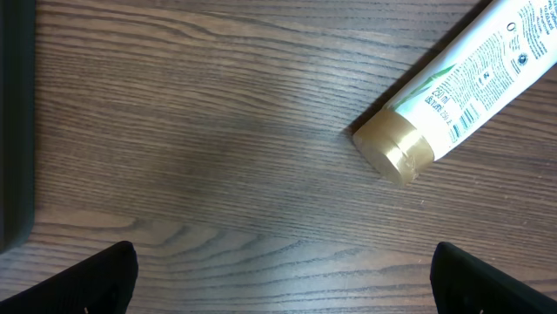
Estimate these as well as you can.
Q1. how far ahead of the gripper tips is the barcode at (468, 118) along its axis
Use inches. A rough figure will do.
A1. 4 in

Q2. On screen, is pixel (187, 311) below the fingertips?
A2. yes

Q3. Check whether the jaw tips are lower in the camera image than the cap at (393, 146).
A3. yes

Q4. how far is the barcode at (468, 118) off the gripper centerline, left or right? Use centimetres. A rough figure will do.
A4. 12 cm right

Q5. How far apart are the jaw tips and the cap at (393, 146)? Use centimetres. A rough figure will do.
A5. 11 cm

